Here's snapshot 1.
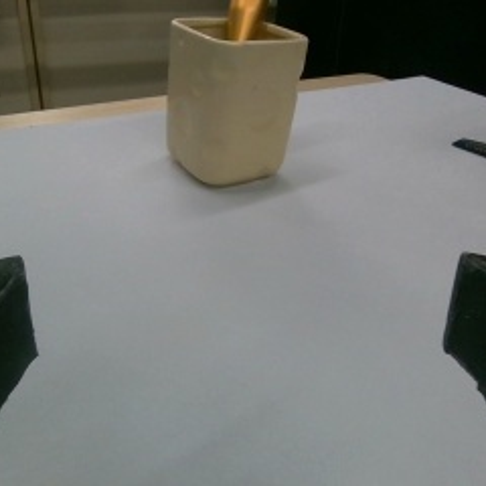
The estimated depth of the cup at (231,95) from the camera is 12 inches.
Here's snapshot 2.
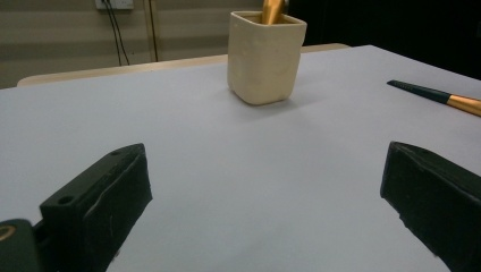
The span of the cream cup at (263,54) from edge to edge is 4 inches.
